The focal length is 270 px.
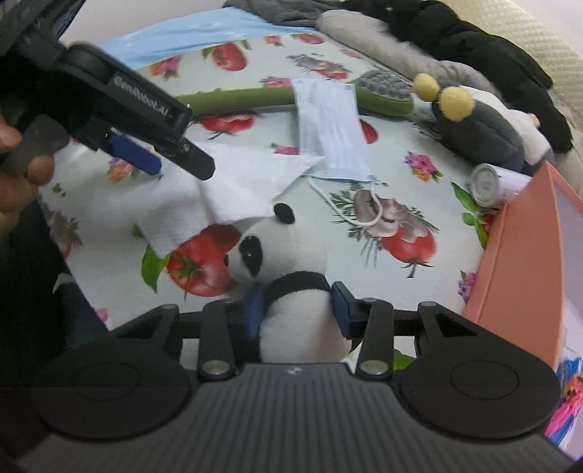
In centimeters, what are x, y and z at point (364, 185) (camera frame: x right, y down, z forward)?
(7.4, -4.3, 29.1)

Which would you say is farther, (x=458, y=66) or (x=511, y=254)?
(x=458, y=66)

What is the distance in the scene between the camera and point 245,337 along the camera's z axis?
84 mm

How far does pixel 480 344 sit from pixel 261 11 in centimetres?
91.2

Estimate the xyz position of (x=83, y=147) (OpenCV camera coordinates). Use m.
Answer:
(-0.259, -0.093, 0.243)

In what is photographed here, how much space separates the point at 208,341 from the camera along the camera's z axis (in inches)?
2.63

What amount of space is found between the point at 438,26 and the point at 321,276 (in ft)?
2.40

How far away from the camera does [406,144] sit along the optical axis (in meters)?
0.36

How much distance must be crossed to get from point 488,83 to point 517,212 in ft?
1.31

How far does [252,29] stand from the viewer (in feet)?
1.78

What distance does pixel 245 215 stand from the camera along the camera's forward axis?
9.00 inches

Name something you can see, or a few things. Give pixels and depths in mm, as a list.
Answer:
- bench [430,284]: 233 mm

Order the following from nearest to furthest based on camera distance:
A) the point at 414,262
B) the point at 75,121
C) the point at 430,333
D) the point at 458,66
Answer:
the point at 430,333 < the point at 75,121 < the point at 414,262 < the point at 458,66

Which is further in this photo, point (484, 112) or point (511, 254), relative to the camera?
point (484, 112)

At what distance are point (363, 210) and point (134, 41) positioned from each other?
63.9 centimetres

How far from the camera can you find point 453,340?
6.0 cm

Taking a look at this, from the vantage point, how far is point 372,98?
36.6 cm

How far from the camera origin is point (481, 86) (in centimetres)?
44.4
